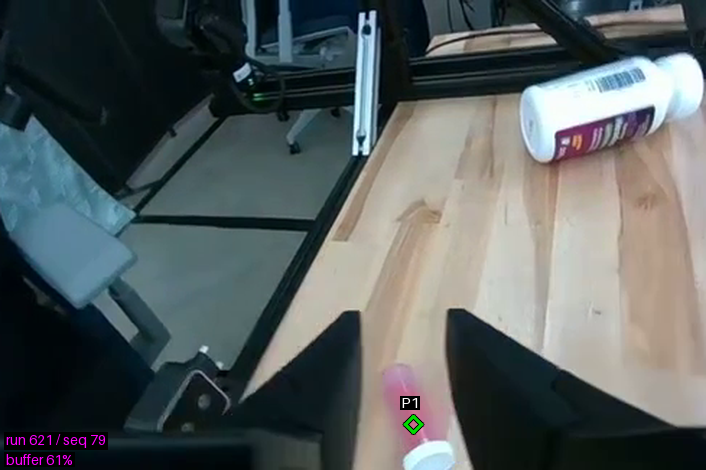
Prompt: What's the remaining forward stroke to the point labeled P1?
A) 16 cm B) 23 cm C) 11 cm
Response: C

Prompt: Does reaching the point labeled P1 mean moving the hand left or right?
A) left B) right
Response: B

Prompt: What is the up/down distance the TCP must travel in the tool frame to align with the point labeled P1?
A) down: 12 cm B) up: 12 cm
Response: A

